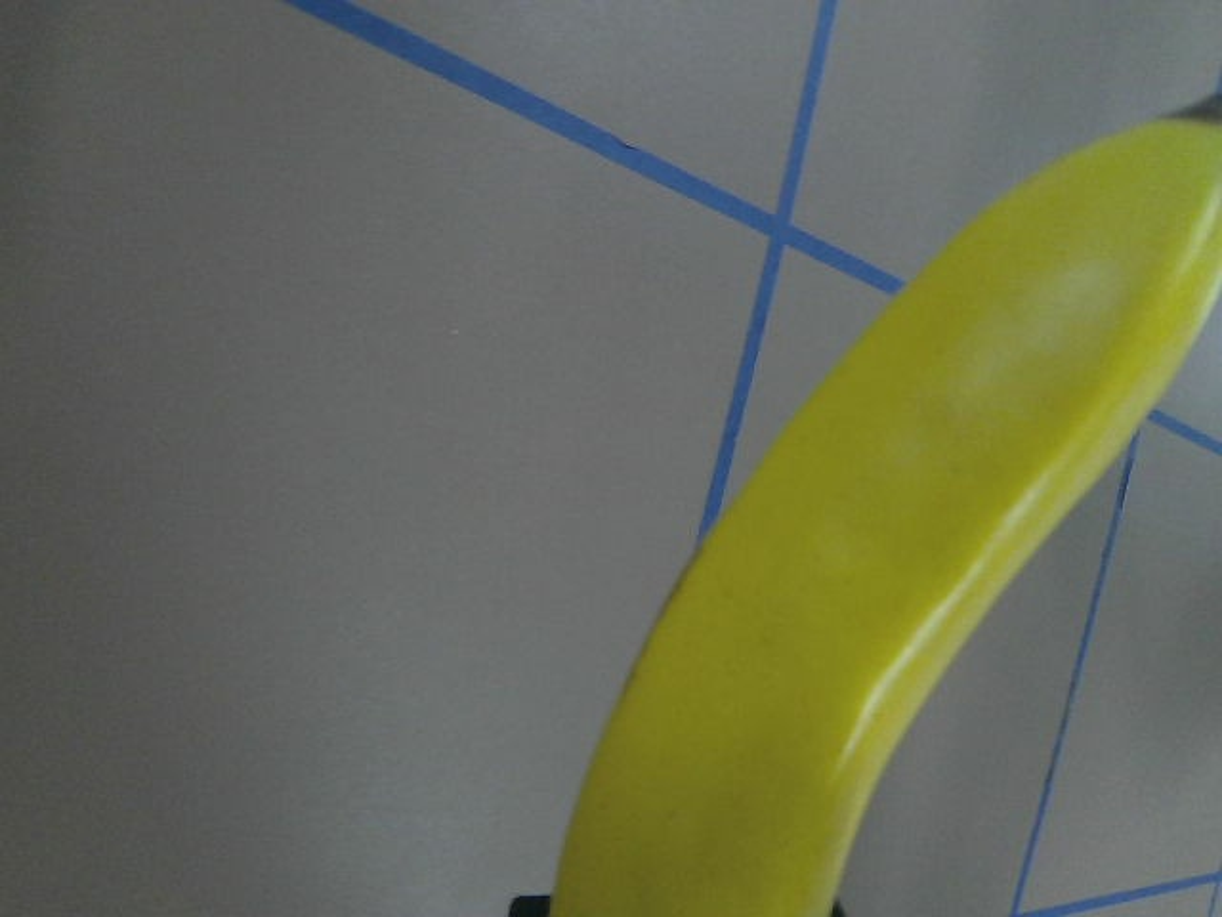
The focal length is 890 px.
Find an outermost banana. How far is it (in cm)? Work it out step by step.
Location: (1007, 373)
Endpoints: (779, 438), (1006, 584)
Apparent size = √((1006 - 779)² + (584 - 438)²) = 270 px
Actual size ≈ 3.0 cm
Distance from the camera = focal length × actual size / apparent size = 890 × 3.0 / 270 = 9.9 cm
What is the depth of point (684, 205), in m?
0.40
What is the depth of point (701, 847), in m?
0.09
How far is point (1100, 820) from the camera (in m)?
0.72
